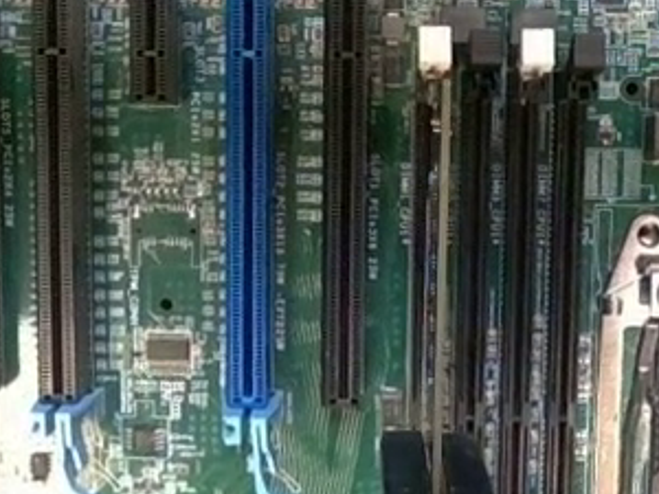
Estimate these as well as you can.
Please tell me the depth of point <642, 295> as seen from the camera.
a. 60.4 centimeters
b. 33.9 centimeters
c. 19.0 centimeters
c. 19.0 centimeters
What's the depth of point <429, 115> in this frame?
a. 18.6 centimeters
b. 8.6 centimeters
a. 18.6 centimeters
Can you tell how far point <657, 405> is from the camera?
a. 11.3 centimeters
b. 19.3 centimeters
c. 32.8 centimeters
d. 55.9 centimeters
b. 19.3 centimeters
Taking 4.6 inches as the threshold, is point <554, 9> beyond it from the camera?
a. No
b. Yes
b. Yes
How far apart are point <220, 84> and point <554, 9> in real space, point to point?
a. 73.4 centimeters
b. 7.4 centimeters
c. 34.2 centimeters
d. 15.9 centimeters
b. 7.4 centimeters
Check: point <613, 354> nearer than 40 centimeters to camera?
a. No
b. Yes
b. Yes
